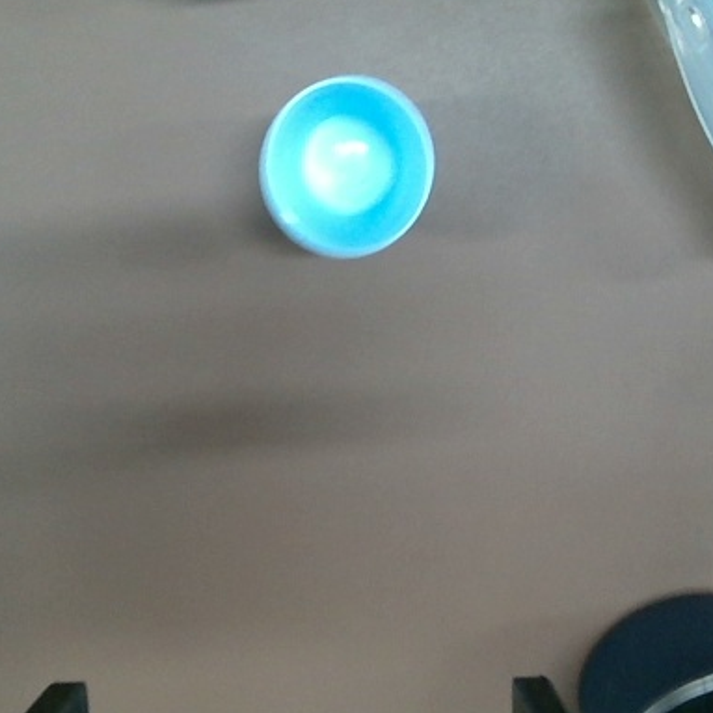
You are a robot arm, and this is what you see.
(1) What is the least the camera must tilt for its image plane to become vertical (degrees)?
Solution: 74
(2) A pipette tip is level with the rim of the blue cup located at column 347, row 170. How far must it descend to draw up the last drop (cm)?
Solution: 4.4
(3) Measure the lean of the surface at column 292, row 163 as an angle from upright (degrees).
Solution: 22
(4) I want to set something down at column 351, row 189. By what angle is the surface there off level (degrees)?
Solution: 2
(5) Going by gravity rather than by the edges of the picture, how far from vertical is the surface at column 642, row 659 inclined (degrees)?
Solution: 2
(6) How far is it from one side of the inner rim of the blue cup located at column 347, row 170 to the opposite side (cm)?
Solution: 7.7
